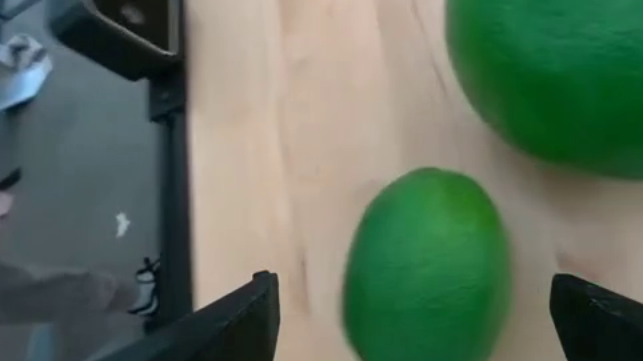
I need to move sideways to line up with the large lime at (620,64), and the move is 0.039 metres right.
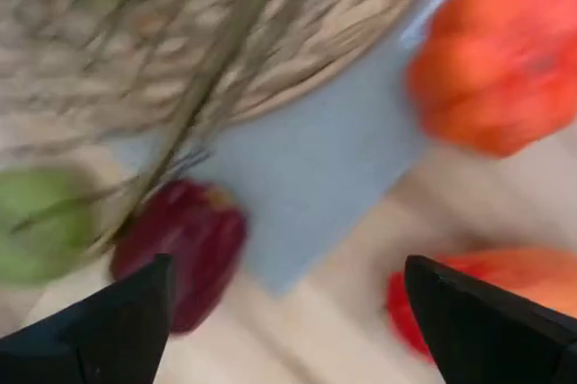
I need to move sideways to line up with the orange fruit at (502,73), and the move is 0.086 metres right.
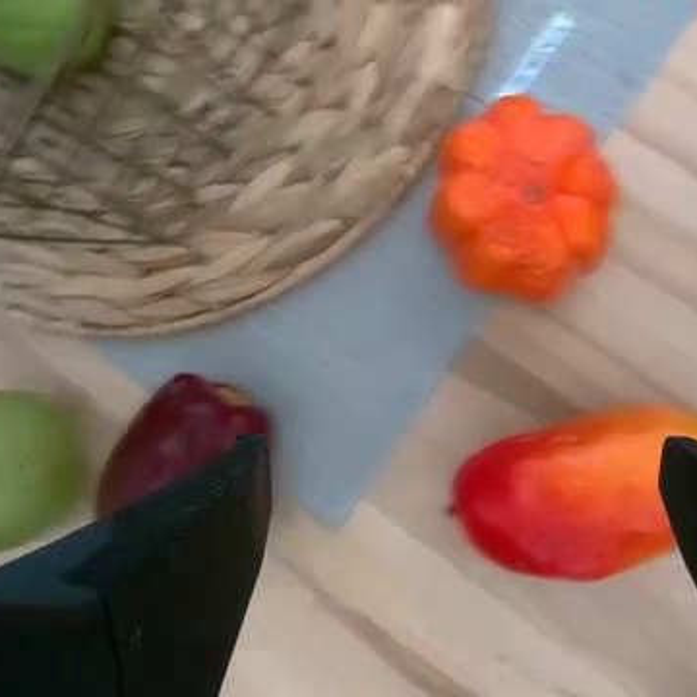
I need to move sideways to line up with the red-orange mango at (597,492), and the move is 0.055 metres right.
